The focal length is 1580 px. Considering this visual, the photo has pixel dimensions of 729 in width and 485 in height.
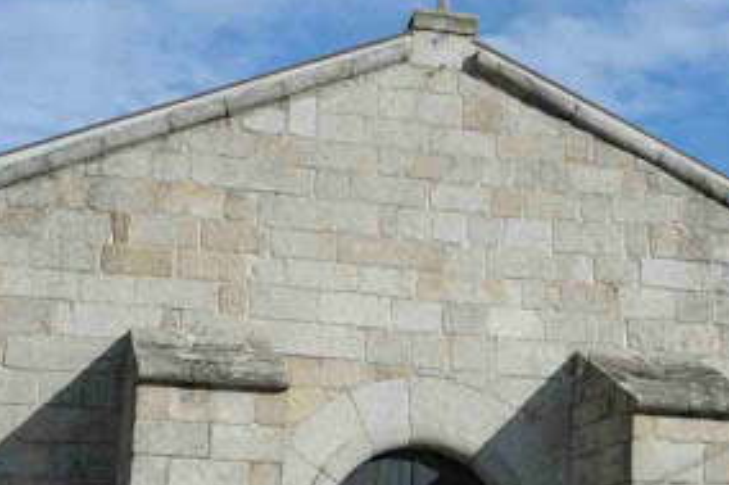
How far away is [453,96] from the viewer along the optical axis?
44.2 ft

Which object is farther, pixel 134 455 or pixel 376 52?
pixel 376 52

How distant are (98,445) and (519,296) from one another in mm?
3565

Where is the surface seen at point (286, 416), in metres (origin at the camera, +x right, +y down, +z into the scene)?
(-0.59, 1.33, 12.12)

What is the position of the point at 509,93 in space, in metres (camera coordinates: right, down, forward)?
(1.24, -1.27, 13.55)

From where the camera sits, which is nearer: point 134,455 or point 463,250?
point 134,455

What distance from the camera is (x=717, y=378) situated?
12472 millimetres

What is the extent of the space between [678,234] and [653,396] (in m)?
2.18

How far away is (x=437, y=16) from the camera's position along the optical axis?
13629 mm

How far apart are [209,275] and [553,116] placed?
10.7 ft

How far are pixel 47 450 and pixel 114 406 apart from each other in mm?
584

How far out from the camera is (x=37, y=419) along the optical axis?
1222 cm

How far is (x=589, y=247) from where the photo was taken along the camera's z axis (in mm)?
13287

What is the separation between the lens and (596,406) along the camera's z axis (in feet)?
40.6

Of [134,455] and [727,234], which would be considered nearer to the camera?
[134,455]

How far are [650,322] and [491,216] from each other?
1.62m

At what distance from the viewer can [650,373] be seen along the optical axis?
1246 centimetres

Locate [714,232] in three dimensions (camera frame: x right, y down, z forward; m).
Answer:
(3.03, -0.10, 13.54)

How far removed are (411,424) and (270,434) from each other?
66.1 inches

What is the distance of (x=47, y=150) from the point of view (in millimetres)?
12584

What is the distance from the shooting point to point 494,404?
1273 cm
